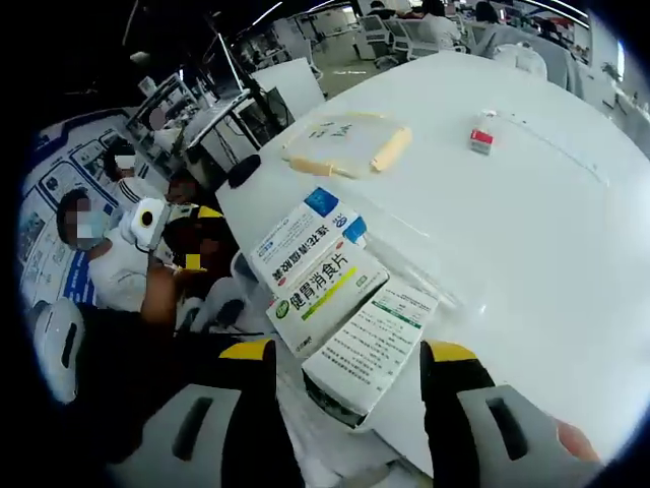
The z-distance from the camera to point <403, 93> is 17.4 inches.
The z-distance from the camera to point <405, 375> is 7.4 inches.
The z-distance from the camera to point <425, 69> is 20.0 inches.
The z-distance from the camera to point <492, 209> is 9.4 inches.
